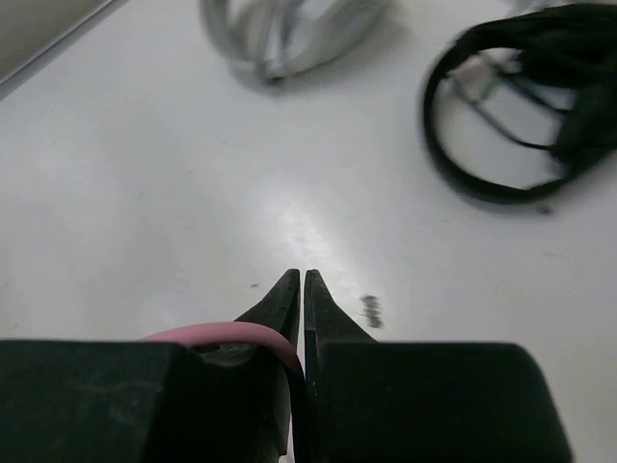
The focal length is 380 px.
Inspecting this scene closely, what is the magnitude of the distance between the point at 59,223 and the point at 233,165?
8.54 inches

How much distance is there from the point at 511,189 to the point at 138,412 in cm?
32.1

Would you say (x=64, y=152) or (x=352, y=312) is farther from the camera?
(x=64, y=152)

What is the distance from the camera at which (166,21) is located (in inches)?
19.56

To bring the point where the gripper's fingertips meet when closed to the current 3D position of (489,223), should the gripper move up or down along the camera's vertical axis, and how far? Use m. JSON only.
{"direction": "up", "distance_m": 0.024}

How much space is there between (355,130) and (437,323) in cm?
19.9

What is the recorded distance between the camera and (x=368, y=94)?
1.276 ft

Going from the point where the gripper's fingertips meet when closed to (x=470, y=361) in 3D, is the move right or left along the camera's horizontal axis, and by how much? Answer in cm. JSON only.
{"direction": "right", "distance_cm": 1.9}

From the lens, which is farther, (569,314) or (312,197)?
(312,197)

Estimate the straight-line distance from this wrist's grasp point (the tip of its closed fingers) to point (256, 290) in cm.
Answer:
20.8

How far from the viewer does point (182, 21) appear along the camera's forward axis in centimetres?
48.9

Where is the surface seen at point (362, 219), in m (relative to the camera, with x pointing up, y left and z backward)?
(0.009, -0.042, -0.347)

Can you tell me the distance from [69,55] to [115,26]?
0.075 metres

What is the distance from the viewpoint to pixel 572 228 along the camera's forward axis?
30.4 cm

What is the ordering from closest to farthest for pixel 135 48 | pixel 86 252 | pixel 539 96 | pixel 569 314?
pixel 569 314
pixel 539 96
pixel 86 252
pixel 135 48

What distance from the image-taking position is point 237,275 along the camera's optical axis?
0.357m

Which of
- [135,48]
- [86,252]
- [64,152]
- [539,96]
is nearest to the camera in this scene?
[539,96]

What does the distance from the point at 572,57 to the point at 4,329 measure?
1.937 feet

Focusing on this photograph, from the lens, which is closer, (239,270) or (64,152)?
(239,270)

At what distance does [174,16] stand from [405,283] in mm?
454

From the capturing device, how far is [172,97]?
17.70 inches

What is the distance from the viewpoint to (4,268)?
0.424 meters

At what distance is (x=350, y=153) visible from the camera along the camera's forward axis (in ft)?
1.219

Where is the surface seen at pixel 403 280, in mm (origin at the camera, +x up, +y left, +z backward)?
(-44, -73, -322)

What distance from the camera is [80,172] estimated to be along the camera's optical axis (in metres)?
0.445

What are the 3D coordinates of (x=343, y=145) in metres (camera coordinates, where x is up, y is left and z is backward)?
(0.083, -0.026, -0.376)

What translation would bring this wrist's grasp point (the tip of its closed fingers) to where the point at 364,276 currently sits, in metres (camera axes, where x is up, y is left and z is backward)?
(-0.022, -0.047, -0.181)
